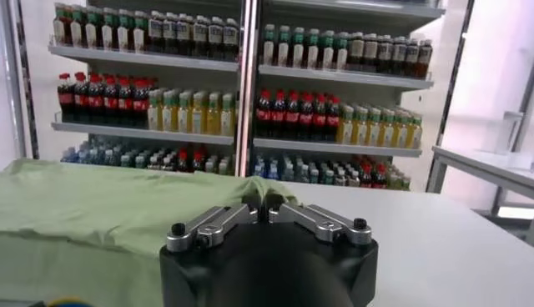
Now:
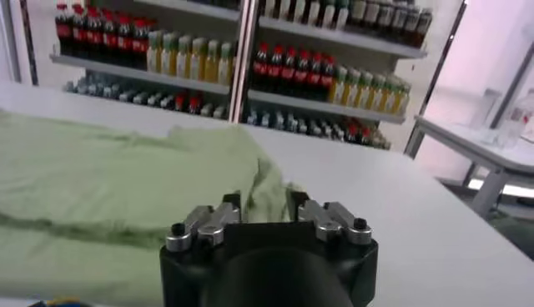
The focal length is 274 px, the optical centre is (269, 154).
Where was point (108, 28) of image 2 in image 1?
[109, 92]
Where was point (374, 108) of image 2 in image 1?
[386, 144]
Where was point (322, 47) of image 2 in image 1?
[325, 88]
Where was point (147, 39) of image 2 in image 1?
[147, 98]
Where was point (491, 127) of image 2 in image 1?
[512, 150]
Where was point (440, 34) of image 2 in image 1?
[445, 63]
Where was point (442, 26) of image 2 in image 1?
[445, 55]
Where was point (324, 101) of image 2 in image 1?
[333, 141]
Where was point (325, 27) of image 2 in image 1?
[326, 69]
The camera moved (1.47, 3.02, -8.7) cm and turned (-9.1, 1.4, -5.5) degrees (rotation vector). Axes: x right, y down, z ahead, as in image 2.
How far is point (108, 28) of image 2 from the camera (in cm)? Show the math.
Same point in image 1: (109, 92)
Lens distortion: small
With the camera's turn undone = (109, 92) rotated by (9.1, -1.4, 5.5) degrees = (100, 26)
Disparity in x = 100 - 108 = -8 px, too small to triangulate
Estimated depth ≈ 131.6 cm
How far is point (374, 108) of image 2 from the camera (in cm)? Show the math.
Same point in image 1: (386, 144)
Lens distortion: small
With the camera's turn undone = (386, 144) rotated by (9.1, -1.4, 5.5) degrees = (382, 111)
Disparity in x = 382 - 374 = 8 px, too small to triangulate
Estimated depth ≈ 148.8 cm
